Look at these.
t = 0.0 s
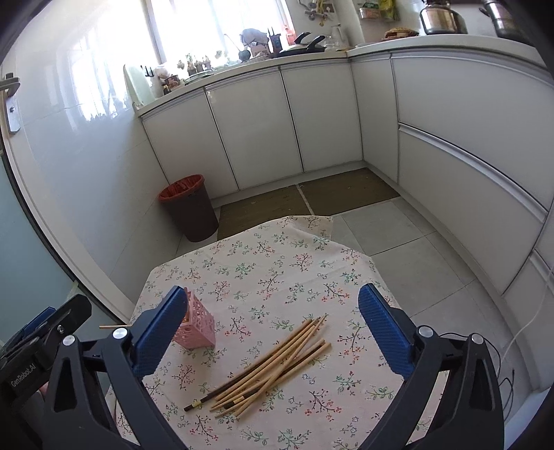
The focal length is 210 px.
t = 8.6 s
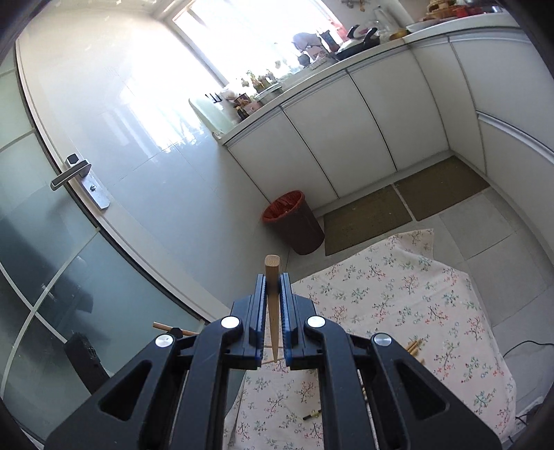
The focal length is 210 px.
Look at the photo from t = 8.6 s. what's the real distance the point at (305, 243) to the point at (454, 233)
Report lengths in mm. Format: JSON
{"result_mm": 789}
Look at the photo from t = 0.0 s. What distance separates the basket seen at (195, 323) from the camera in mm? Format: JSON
{"result_mm": 320}
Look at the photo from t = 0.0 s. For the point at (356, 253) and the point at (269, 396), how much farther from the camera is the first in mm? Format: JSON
{"result_mm": 197}
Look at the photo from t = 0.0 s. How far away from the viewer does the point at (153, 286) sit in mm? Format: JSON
{"result_mm": 533}
